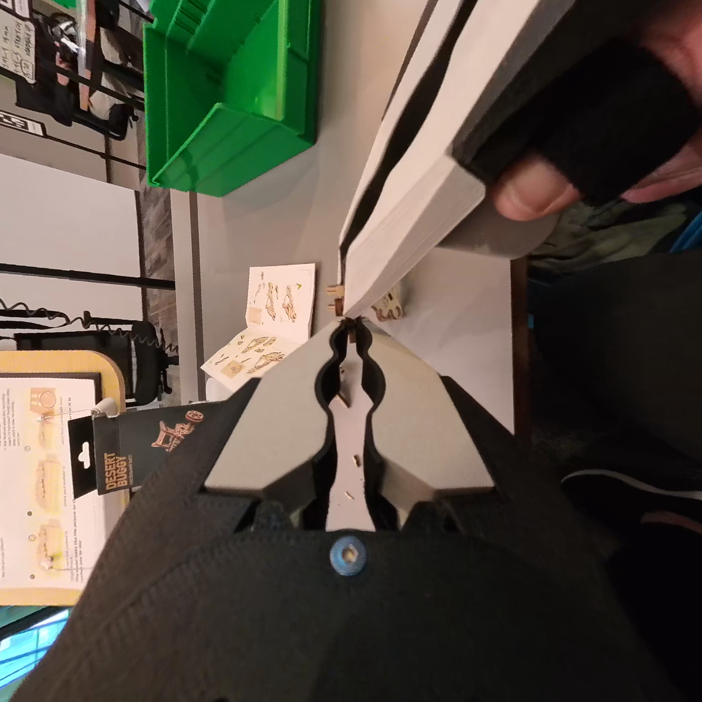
The image puts point <104, 71> at a depth of 175.1 centimeters.
Point <417, 111> sits 9.4 centimeters from the camera.
Of the two, point <490, 416> and point <139, 226>, the farther is point <139, 226>.
Judging by eye, point <457, 226> is 9.0 centimeters from the camera.
The straight-line distance between point <417, 111> and point <104, 71> is 273.4 centimeters.
